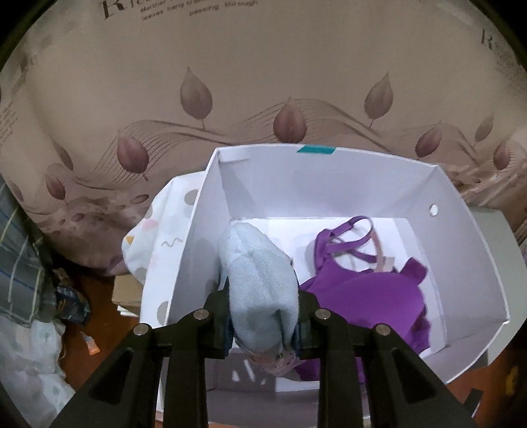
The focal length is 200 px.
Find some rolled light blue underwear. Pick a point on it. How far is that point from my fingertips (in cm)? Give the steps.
Where the fingertips would meet: pixel (263, 276), depth ≈ 13.1 cm
Rolled light blue underwear: pixel (260, 290), depth ≈ 8.3 cm
Forward = object depth - fingertip depth = 8.3 - 13.1 = -4.8 cm
Right of the fingertips ≈ -0.1 cm
Down from the fingertips ≈ -0.6 cm
Straight-line distance = √(forward² + right² + down²) = √((-4.8)² + (-0.1)² + (-0.6)²) = 4.8 cm
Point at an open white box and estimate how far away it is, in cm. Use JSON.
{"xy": [211, 237], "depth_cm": 19.5}
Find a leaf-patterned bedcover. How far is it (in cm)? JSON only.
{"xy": [263, 82], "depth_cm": 25.0}
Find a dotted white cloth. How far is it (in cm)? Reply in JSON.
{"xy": [158, 237], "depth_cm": 26.9}
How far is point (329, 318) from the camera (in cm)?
7.4
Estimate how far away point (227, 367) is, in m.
0.166
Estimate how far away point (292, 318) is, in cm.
7.6
